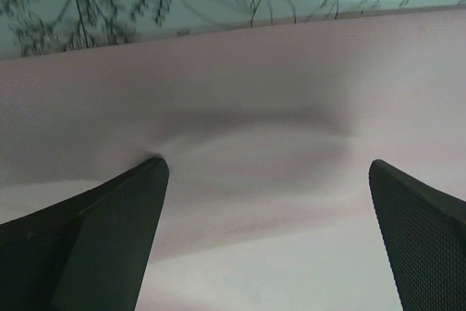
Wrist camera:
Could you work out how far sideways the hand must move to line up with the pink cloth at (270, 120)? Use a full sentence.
The side-to-side move that centers the gripper on the pink cloth is 0.2 cm to the right.

